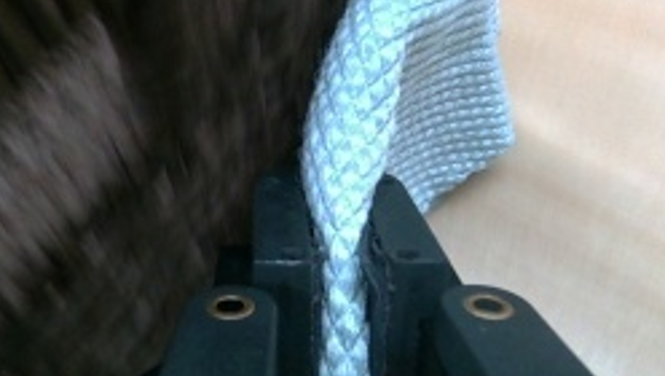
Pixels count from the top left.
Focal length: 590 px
Question: How far does point <344, 296> lie from the point of view of this shot in cm? Digits only.
Answer: 8.5

Question: From where the camera sits, does the white braided strap @ <376, 143> lie nearer than point <553, 124>?
Answer: yes

Question: Work out which of point <473, 22> and point <607, 208> is closer to the camera.
Answer: point <473, 22>

Question: Compute the depth of point <398, 79> in camera coordinates. Use cm. Digits only.
Answer: 9.2

Question: Need to know the nearer one: point <524, 103> or point <604, 277>.
Answer: point <604, 277>

Question: Not the pixel distance, the real one: how far is the white braided strap @ <376, 143> from point <473, 22> in cm? Digits only.
Answer: 3.2

Question: How far is point <344, 296> to point <553, 124> in cm? Digits only.
Answer: 9.9

